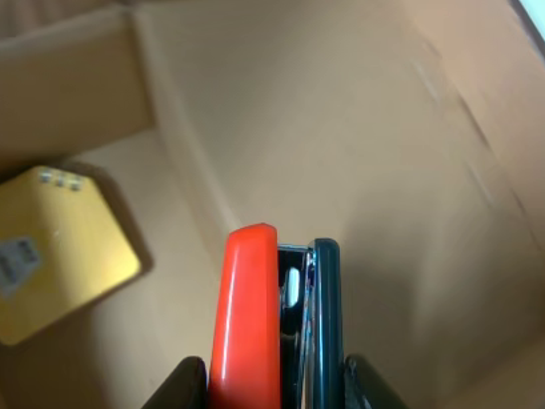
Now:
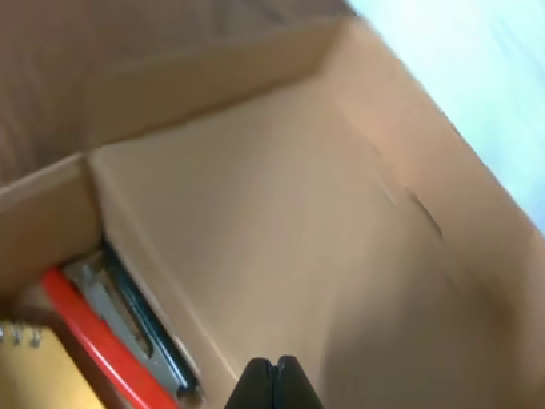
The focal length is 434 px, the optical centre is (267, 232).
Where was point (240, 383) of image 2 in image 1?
on the gripper
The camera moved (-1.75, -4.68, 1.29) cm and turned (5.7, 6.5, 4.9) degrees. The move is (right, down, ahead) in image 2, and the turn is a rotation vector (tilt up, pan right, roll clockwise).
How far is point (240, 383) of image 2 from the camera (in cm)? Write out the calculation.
Same point in image 1: it moves with the camera, so can't triangulate
Depth by eye: about 8.0 cm
